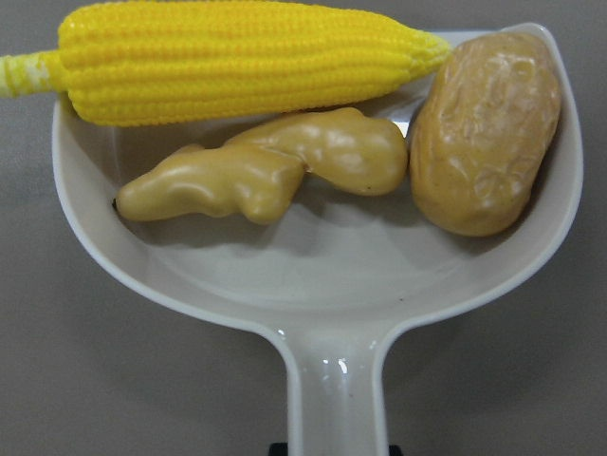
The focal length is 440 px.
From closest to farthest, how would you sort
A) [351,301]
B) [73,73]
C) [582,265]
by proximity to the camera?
[73,73], [351,301], [582,265]

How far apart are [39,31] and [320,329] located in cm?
23.8

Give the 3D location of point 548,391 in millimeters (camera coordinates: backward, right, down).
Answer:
(-210, 117, 77)

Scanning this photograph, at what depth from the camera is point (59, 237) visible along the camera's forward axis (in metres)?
0.226

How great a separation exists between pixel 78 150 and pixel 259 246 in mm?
87

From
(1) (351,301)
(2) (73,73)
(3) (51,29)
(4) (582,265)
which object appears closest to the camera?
(2) (73,73)

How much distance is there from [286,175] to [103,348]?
4.85 inches

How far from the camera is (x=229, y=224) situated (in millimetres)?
206

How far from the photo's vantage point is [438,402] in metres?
0.209

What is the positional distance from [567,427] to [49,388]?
24.5 cm

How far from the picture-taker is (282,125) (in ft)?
0.628

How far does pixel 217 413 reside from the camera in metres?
0.207

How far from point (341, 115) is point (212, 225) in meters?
0.077

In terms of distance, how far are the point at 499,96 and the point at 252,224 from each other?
4.64 inches

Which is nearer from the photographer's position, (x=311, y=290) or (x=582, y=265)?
(x=311, y=290)

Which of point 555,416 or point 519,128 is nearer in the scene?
point 519,128

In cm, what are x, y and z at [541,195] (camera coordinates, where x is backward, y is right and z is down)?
(-18.8, 10.1, -1.5)

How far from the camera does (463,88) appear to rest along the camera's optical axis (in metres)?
0.179

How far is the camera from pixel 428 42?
0.203m

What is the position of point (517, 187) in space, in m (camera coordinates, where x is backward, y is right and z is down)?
(-0.172, 0.083, -0.017)

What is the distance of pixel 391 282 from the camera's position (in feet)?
0.664

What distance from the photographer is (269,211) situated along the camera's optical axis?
0.607 feet

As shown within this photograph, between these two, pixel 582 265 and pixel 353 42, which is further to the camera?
pixel 582 265
